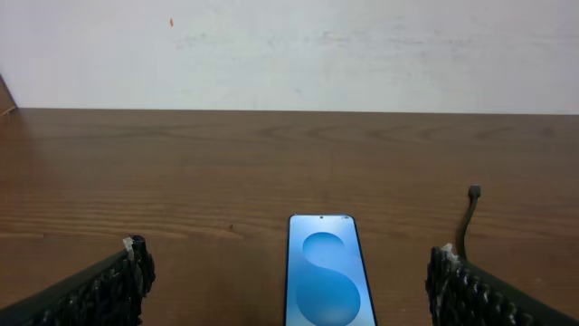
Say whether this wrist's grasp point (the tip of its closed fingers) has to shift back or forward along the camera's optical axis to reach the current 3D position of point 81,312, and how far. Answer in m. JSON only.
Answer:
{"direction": "back", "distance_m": 0.025}

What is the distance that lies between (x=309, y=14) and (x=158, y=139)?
0.344 meters

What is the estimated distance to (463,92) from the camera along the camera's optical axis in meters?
0.597

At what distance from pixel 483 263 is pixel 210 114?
19.95 inches

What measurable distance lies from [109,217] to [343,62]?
0.462 m

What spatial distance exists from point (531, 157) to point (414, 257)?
0.333 metres

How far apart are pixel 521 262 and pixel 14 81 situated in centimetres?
87.5

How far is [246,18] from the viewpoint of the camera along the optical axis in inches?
20.62

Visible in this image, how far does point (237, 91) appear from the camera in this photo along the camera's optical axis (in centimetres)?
59.2

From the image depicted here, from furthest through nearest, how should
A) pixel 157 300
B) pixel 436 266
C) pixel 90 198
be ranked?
1. pixel 90 198
2. pixel 157 300
3. pixel 436 266

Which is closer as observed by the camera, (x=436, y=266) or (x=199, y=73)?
(x=436, y=266)

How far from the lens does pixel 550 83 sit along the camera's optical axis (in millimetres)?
589

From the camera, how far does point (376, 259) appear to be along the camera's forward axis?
0.978 ft

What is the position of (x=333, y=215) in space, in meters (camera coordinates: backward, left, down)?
(-0.337, -0.047, 0.060)

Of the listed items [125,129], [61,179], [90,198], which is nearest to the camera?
[90,198]

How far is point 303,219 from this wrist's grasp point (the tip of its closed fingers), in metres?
0.239

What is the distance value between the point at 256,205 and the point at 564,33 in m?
0.645

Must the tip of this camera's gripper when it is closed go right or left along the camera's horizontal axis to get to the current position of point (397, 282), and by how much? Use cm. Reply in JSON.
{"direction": "right", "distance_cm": 10.0}

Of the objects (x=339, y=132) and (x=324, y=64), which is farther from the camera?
(x=324, y=64)

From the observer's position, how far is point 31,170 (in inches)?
16.42

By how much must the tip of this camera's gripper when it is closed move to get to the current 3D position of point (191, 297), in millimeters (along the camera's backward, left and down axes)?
(-164, 88, 85)

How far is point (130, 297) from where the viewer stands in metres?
0.089

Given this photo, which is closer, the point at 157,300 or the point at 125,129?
the point at 157,300

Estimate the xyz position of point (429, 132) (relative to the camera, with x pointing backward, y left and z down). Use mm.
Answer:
(-542, -254, -56)

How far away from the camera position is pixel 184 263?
0.289 meters

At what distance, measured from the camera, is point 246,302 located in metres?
0.256

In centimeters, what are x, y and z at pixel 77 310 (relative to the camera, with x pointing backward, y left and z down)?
(-6.9, 5.1, 3.5)
